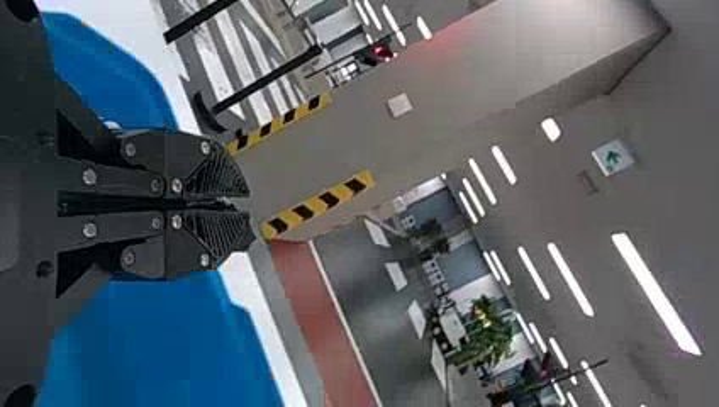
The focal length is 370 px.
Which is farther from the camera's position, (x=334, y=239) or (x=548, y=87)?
(x=334, y=239)

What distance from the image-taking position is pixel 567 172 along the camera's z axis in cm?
418.0

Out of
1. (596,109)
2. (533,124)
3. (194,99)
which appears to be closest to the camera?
(194,99)

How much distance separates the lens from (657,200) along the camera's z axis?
2.913m

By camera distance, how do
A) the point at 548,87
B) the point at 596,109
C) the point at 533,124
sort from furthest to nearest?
the point at 596,109 → the point at 533,124 → the point at 548,87

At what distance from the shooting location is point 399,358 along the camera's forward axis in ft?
14.334

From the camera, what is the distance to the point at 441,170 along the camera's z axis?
2.816m

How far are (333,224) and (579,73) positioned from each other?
1.941 metres

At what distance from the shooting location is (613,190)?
3.471m

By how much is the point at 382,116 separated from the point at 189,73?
54.84 inches

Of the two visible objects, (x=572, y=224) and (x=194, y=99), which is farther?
(x=572, y=224)

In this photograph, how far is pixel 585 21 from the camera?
215.4 cm

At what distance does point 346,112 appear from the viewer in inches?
94.56

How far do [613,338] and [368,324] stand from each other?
4054mm

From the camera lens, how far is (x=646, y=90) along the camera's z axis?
2434 mm

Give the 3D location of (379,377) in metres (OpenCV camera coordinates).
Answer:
(0.124, 1.577, 3.293)

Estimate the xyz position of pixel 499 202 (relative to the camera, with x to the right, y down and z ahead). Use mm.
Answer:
(2910, 17, 7978)

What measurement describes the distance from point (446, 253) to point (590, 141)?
8.982 m

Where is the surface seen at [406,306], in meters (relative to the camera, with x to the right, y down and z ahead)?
(0.757, 1.932, 6.818)

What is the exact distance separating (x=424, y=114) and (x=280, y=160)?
0.980 meters

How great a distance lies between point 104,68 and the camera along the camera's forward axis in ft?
0.846

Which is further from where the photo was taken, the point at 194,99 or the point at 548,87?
the point at 194,99

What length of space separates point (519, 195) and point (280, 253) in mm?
5016
